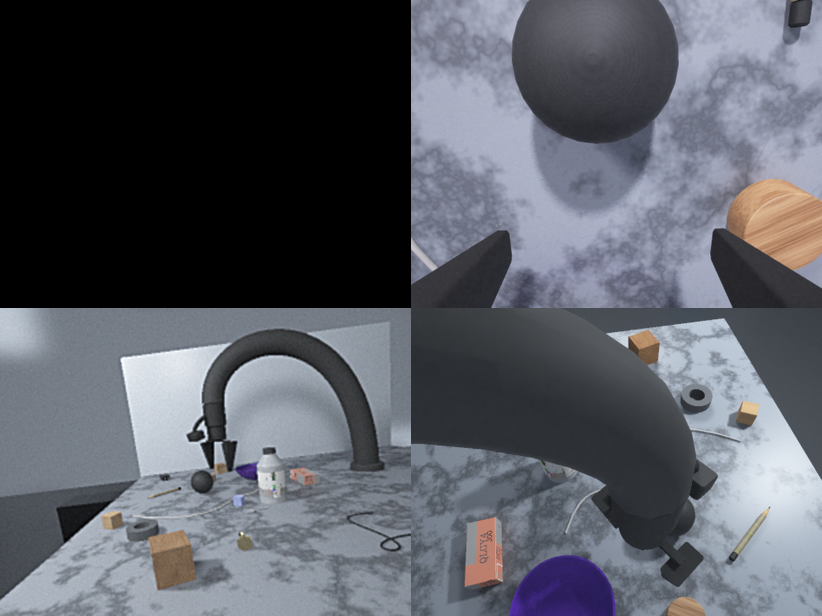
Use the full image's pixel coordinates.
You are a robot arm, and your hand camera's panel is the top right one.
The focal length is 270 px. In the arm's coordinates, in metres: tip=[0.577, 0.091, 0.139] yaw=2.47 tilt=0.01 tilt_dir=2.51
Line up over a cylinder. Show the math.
Cylinder: at (779, 221)
Spot straight below the gripper: (610, 194)
Gap right in the picture ≈ 0.093 m
Gap up in the picture ≈ -0.008 m
Picture right, in the arm's axes = (cos(yaw), sin(yaw)) = (cos(2.47), sin(2.47)) = (-0.783, 0.622)
Picture up, in the arm's axes = (-sin(yaw), cos(yaw)) = (-0.622, -0.783)
Move = gap right · picture right + gap up · picture up = 0.093 · (-0.783, 0.622) + (-0.008) · (-0.622, -0.783) = (-0.068, 0.064) m
New position = tip + move = (0.577, 0.091) + (-0.068, 0.064) = (0.509, 0.155) m
Distance to move = √((-0.068)² + 0.064²) = 0.093 m
Lined up already (within 0.02 m)? 0.093 ≥ 0.02, so no
